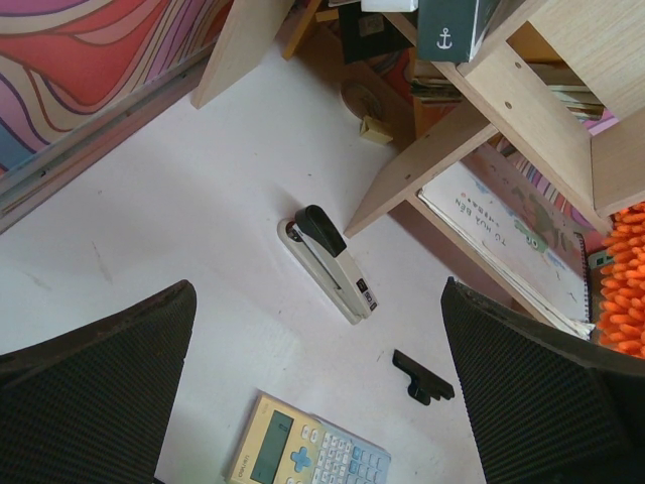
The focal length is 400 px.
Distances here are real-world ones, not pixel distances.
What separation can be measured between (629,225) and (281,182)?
1.216ft

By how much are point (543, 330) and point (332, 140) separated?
53.1cm

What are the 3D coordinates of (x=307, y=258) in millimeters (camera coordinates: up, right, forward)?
(-20, -17, 467)

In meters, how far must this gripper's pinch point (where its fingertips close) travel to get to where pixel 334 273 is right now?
0.305

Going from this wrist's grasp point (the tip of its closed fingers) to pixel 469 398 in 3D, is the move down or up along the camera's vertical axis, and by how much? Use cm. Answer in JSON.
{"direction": "down", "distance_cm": 3.1}

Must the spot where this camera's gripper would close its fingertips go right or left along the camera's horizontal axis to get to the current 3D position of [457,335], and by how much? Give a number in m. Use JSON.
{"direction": "right", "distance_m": 0.047}

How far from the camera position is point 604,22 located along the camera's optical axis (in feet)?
1.222

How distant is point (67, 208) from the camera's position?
36.3 centimetres

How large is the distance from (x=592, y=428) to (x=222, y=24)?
2.217 ft

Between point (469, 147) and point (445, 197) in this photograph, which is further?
point (445, 197)

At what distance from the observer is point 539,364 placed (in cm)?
8.2

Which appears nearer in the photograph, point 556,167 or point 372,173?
point 556,167

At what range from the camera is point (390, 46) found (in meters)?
0.486

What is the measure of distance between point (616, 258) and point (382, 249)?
0.895 feet

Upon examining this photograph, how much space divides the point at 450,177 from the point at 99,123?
1.384ft

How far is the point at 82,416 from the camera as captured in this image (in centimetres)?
8.0

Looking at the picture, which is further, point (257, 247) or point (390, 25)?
point (390, 25)

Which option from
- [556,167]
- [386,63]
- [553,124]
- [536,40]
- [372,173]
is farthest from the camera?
[386,63]

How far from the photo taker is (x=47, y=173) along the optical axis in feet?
1.364

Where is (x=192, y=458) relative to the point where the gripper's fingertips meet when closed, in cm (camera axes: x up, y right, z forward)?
(-16.6, -10.9, 18.5)

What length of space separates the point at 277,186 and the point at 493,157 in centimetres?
29.9

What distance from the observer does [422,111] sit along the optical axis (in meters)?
0.585

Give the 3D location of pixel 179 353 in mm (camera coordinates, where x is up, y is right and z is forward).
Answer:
(-37, -48, 132)

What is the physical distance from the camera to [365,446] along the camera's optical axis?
0.406 meters

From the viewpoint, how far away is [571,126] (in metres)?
0.431

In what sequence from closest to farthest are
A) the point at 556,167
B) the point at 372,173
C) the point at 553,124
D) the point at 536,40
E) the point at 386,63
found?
1. the point at 556,167
2. the point at 553,124
3. the point at 536,40
4. the point at 372,173
5. the point at 386,63

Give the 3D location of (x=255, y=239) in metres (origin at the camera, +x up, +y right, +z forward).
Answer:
(0.003, -0.077, 0.455)
